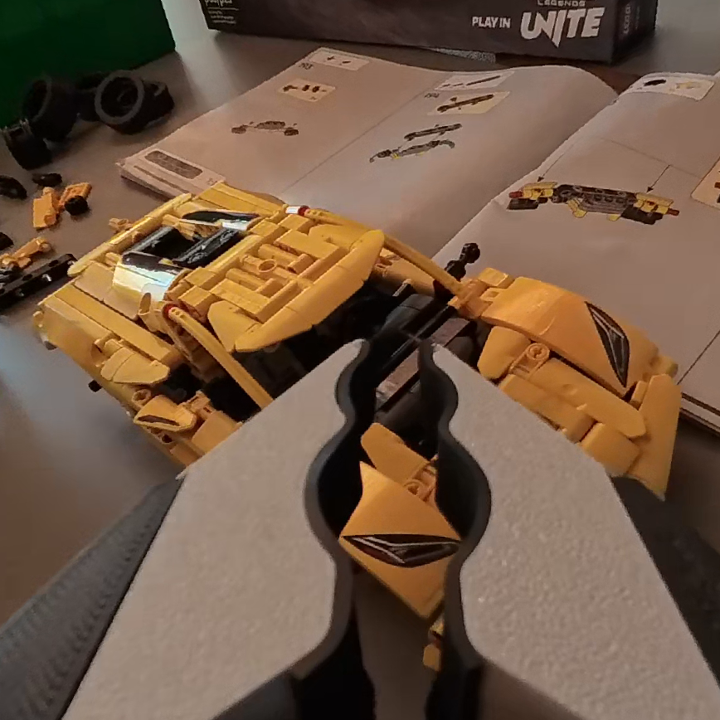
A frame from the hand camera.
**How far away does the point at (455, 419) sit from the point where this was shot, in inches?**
Depth: 4.2 in.

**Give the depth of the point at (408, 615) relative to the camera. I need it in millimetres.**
Around 205 mm.

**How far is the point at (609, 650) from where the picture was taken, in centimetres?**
It's 6.6 cm away.

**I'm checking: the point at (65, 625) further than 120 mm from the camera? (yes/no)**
no

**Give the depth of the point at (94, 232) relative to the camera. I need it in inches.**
17.1 in from the camera.

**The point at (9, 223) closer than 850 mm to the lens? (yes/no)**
yes

